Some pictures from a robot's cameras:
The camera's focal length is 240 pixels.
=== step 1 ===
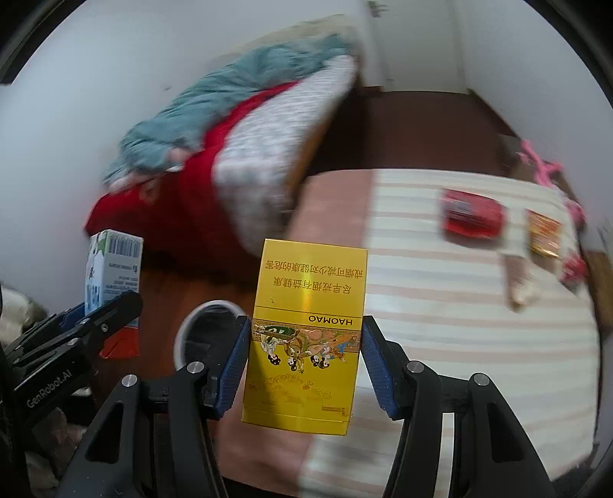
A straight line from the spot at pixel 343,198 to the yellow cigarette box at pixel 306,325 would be 37.2 cm long.
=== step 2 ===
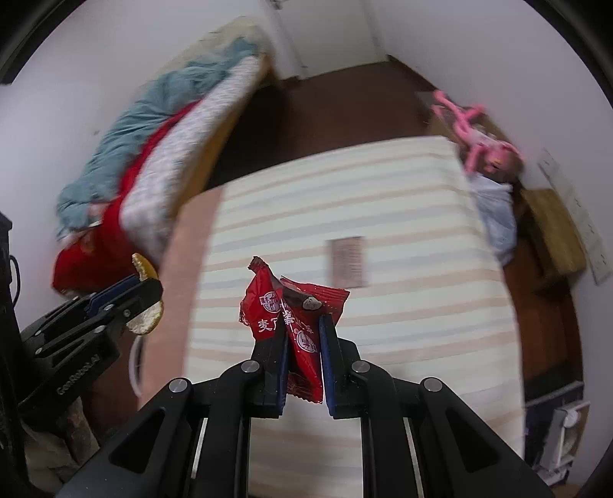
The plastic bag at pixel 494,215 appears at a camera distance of 55.6 cm.
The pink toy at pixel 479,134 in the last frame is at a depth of 58.2 cm.
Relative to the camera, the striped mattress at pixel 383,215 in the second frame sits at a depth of 31.6 cm.
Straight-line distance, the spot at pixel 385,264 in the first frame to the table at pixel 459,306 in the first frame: 12.9 cm.
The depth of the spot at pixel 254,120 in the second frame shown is 165.5 cm.
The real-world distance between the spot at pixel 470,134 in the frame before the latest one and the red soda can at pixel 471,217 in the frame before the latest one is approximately 148.4 cm.
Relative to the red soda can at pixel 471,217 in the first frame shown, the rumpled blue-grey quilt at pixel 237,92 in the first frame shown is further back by 76.2 cm.
